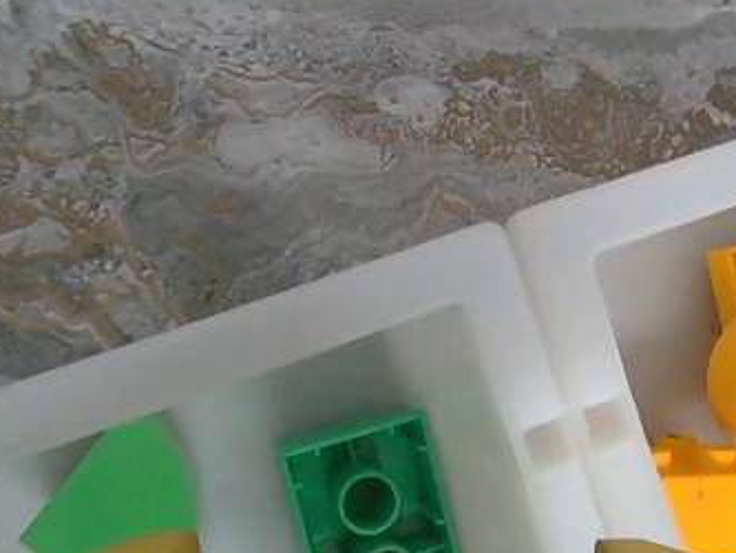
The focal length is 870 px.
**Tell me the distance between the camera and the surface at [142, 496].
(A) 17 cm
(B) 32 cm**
A

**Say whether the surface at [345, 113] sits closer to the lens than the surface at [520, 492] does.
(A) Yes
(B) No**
B

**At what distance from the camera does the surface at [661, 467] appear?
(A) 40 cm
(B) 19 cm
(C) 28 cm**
B

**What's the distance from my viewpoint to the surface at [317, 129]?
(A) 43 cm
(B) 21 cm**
B

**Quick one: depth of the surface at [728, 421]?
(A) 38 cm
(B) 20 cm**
B

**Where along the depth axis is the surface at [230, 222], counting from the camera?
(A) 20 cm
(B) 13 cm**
A

